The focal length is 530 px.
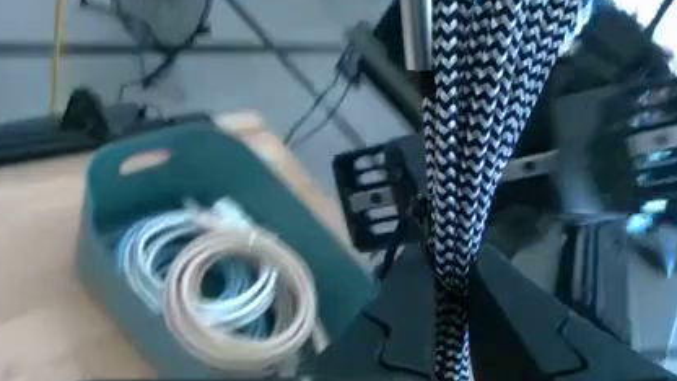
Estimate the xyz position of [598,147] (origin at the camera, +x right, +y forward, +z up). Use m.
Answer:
(0.122, 0.235, 0.020)

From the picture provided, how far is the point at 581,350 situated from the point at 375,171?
21.8 centimetres

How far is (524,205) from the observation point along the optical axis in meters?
0.258

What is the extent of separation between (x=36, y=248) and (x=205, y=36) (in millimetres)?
2264

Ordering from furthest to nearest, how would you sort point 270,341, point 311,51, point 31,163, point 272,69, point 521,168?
point 311,51 → point 272,69 → point 31,163 → point 270,341 → point 521,168

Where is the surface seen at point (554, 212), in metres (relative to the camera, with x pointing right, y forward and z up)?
(0.109, 0.256, -0.011)

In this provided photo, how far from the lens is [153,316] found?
0.455 meters

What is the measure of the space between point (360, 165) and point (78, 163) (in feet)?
1.463

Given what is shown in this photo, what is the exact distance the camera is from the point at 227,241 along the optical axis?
0.519 m

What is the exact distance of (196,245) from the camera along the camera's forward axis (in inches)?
19.93

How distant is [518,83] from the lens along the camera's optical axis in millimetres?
83

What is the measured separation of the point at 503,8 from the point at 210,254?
46.0cm

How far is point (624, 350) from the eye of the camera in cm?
6.1

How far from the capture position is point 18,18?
201.8cm

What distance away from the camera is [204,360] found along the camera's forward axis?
44.1 cm

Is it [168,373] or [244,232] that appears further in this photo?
[244,232]

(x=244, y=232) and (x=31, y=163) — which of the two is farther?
(x=31, y=163)

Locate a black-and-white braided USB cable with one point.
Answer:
(497, 70)
